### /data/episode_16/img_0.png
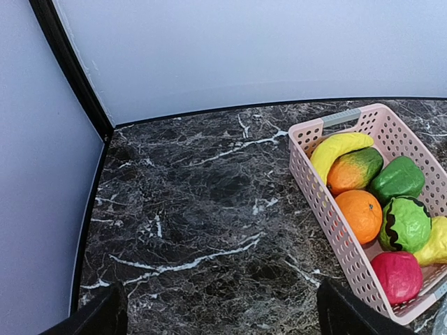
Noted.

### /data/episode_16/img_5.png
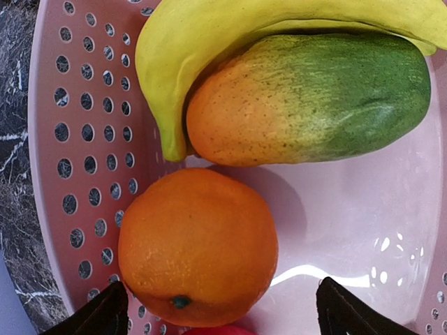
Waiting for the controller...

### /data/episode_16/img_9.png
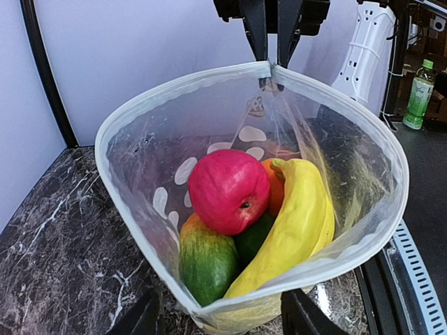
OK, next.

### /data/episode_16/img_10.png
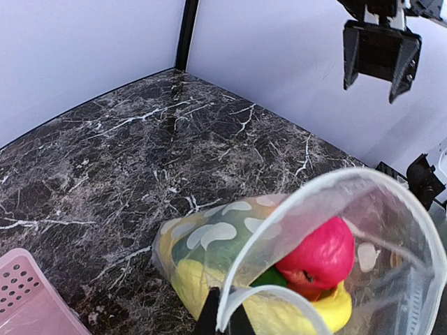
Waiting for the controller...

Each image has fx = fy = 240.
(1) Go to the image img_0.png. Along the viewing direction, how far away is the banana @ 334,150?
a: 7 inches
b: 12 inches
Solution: b
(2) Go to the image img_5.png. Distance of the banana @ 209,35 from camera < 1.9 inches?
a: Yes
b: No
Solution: b
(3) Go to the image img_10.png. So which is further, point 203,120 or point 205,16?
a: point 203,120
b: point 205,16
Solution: b
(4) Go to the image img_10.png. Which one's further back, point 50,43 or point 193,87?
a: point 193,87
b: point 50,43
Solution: a
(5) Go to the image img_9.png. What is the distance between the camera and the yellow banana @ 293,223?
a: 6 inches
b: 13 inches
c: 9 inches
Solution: a
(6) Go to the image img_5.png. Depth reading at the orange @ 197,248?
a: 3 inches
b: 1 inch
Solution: a
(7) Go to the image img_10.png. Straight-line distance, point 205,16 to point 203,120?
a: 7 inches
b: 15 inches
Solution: b
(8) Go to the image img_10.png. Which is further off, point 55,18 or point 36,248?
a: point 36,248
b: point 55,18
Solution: b
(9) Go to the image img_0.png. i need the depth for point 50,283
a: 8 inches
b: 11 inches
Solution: b
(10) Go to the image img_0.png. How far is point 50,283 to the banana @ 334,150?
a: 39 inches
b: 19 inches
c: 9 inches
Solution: b
